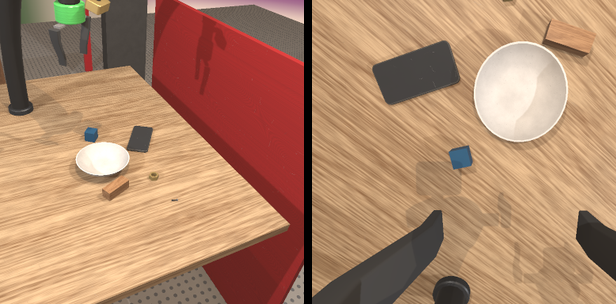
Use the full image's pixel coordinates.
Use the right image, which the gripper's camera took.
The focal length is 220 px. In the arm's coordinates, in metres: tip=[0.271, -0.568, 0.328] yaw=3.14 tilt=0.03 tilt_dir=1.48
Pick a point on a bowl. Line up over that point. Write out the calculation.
Bowl: at (521, 91)
Spot straight below the gripper: (500, 147)
Error right in the image: about 0.038 m
Error up in the image: about 0.104 m
Image right, in the arm's axes = (cos(yaw), sin(yaw)) = (cos(3.14), sin(3.14)) = (-1.000, 0.002)
Image up, in the arm's axes = (-sin(yaw), cos(yaw)) = (-0.002, -1.000)
Move = error right * image right + error up * image up = 0.038 * (-1.000, 0.002) + 0.104 * (-0.002, -1.000) = (-0.038, -0.104) m
New position = tip + move = (0.271, -0.568) + (-0.038, -0.104) = (0.233, -0.672) m
Length of the move = sqrt((-0.038)^2 + (-0.104)^2) = 0.111 m
Already lined up (within 0.02 m)? 0.111 >= 0.02, so no
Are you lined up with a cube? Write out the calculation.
Cube: at (460, 157)
Spot straight below the gripper: (500, 147)
Error right in the image: about -0.075 m
Error up in the image: about -0.013 m
Image right, in the arm's axes = (cos(yaw), sin(yaw)) = (cos(3.14), sin(3.14)) = (-1.000, 0.002)
Image up, in the arm's axes = (-sin(yaw), cos(yaw)) = (-0.002, -1.000)
Move = error right * image right + error up * image up = -0.075 * (-1.000, 0.002) + (-0.013) * (-0.002, -1.000) = (0.075, 0.013) m
New position = tip + move = (0.271, -0.568) + (0.075, 0.013) = (0.346, -0.555) m
Length of the move = sqrt(0.075^2 + 0.013^2) = 0.076 m
Lined up (within 0.02 m)? 0.076 >= 0.02, so no
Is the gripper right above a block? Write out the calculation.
Block: at (568, 38)
Spot straight below the gripper: (500, 147)
Error right in the image: about 0.111 m
Error up in the image: about 0.183 m
Image right, in the arm's axes = (cos(yaw), sin(yaw)) = (cos(3.14), sin(3.14)) = (-1.000, 0.002)
Image up, in the arm's axes = (-sin(yaw), cos(yaw)) = (-0.002, -1.000)
Move = error right * image right + error up * image up = 0.111 * (-1.000, 0.002) + 0.183 * (-0.002, -1.000) = (-0.111, -0.183) m
New position = tip + move = (0.271, -0.568) + (-0.111, -0.183) = (0.160, -0.751) m
Length of the move = sqrt((-0.111)^2 + (-0.183)^2) = 0.214 m
Lined up (within 0.02 m)? 0.214 >= 0.02, so no
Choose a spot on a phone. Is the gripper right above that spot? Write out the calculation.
Phone: at (416, 73)
Spot straight below the gripper: (500, 147)
Error right in the image: about -0.151 m
Error up in the image: about 0.135 m
Image right, in the arm's axes = (cos(yaw), sin(yaw)) = (cos(3.14), sin(3.14)) = (-1.000, 0.002)
Image up, in the arm's axes = (-sin(yaw), cos(yaw)) = (-0.002, -1.000)
Move = error right * image right + error up * image up = -0.151 * (-1.000, 0.002) + 0.135 * (-0.002, -1.000) = (0.151, -0.135) m
New position = tip + move = (0.271, -0.568) + (0.151, -0.135) = (0.422, -0.703) m
Length of the move = sqrt(0.151^2 + (-0.135)^2) = 0.203 m
Lined up (within 0.02 m)? 0.203 >= 0.02, so no
